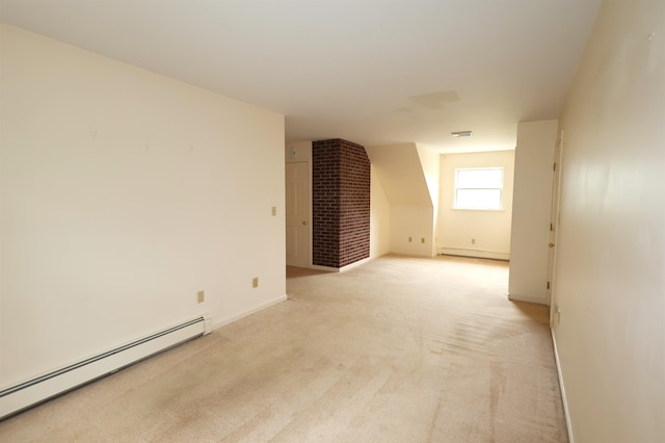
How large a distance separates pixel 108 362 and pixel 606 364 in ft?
9.59

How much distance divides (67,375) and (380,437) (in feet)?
6.77

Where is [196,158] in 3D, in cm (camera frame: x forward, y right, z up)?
(300, -124, 57)

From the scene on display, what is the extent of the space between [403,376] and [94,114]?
2.90 m

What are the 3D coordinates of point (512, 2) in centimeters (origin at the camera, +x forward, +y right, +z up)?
(162, 89, 108)

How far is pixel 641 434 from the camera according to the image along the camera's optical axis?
2.69 ft

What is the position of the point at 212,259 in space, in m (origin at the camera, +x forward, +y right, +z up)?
(3.21, -1.17, -0.37)

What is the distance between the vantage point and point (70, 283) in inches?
87.4

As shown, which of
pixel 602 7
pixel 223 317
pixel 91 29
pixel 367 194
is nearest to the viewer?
pixel 602 7

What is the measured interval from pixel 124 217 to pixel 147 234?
222 millimetres

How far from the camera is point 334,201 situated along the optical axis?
217 inches

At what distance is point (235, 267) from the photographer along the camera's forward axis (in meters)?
3.46

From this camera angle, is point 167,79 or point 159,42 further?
point 167,79

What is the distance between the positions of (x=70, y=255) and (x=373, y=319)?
269 cm

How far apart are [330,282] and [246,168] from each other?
2.25m

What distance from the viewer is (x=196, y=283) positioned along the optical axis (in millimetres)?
3070

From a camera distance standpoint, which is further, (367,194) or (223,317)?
(367,194)

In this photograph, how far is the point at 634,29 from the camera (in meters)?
1.07

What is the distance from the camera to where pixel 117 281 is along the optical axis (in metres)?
2.47

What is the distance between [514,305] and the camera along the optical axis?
13.2 feet

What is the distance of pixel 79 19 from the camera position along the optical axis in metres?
1.84

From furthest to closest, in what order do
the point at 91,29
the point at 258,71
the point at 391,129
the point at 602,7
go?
the point at 391,129 → the point at 258,71 → the point at 91,29 → the point at 602,7
